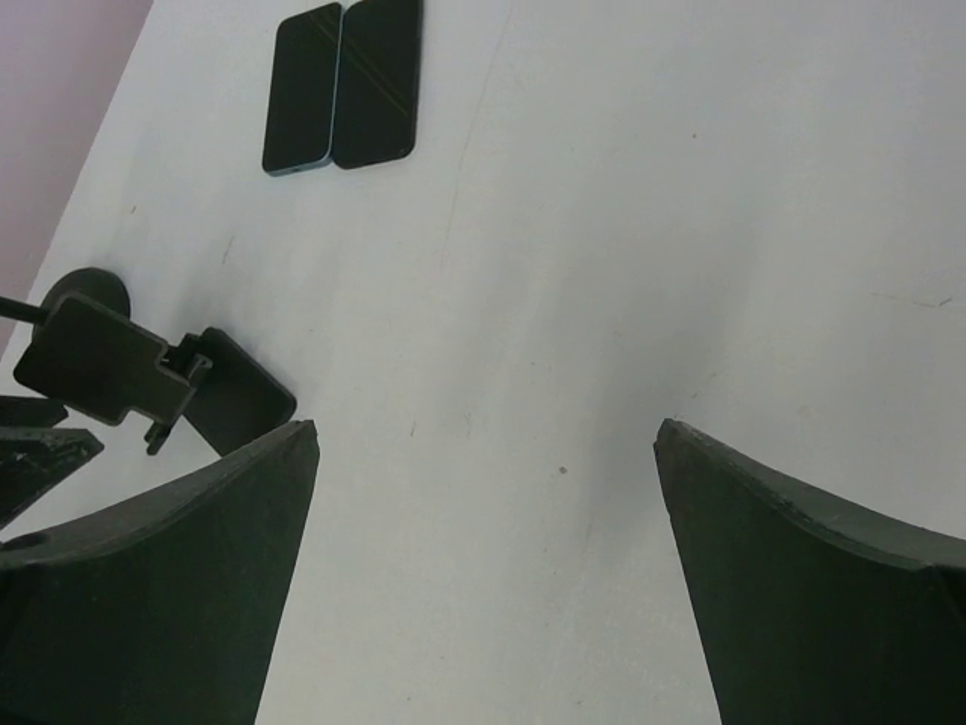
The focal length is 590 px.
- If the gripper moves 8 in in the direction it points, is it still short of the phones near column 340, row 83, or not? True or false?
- true
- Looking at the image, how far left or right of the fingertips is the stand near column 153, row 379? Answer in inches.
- 9.2 in to the left
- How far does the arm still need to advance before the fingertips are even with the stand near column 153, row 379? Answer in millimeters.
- 170 mm
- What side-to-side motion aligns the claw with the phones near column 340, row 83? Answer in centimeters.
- 12.0 cm to the left
